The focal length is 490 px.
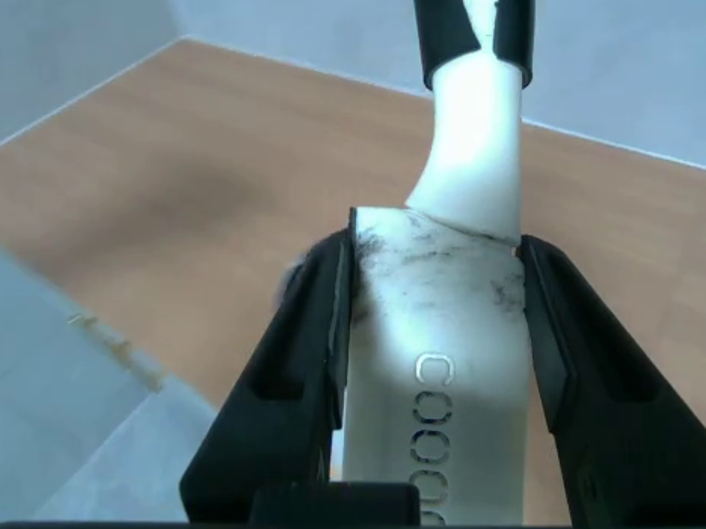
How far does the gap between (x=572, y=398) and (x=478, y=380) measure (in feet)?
0.096

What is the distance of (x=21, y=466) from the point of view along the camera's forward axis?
119.8cm

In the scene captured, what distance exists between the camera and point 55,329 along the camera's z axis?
1.134 metres

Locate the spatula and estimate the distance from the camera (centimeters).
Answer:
(469,130), 12.7 centimeters

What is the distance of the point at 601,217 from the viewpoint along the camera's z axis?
2.031 ft

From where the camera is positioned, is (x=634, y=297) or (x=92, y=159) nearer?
(x=634, y=297)

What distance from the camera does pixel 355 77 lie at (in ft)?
3.021

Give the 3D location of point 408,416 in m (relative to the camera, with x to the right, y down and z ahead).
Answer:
(0.013, 0.036, 0.114)

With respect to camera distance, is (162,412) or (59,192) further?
(162,412)

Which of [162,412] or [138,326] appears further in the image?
[162,412]

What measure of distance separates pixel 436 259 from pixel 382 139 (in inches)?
29.04

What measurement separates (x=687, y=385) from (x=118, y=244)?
75.2 cm

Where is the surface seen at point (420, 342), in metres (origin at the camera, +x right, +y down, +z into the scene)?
(0.016, 0.019, 0.117)

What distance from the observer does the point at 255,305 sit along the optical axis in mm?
623

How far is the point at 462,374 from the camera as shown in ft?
0.374

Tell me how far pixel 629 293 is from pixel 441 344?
0.521m

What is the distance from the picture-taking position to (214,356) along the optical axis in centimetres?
58.2

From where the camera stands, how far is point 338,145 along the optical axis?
0.839 m
